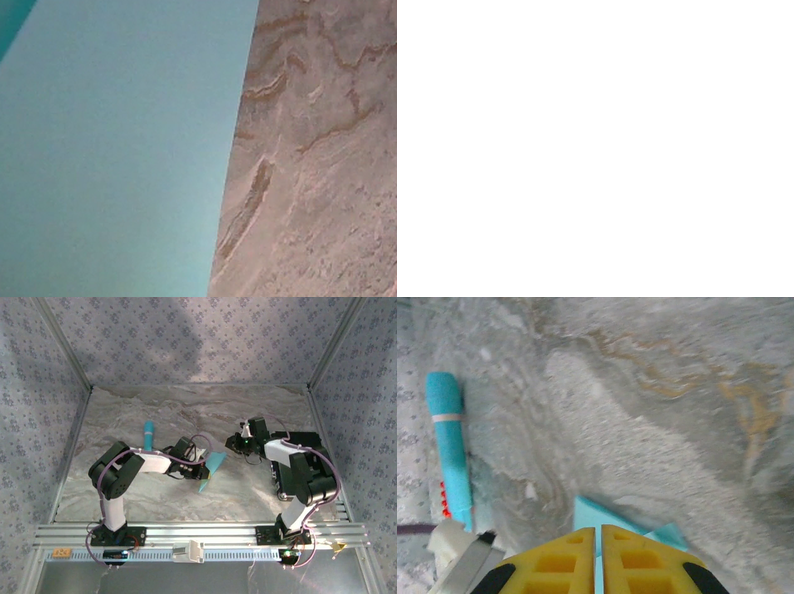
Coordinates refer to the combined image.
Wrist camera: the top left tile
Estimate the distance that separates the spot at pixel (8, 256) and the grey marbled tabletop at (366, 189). About 11.3 cm
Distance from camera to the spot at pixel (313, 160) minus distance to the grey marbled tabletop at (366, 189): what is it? About -2.4 cm
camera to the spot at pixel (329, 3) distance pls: About 12.5 cm
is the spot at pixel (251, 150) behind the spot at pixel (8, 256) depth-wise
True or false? True
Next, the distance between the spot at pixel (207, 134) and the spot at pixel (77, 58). About 3.0 cm
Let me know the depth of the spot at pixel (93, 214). About 7.4 cm
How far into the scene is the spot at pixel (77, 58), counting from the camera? About 7.1 cm
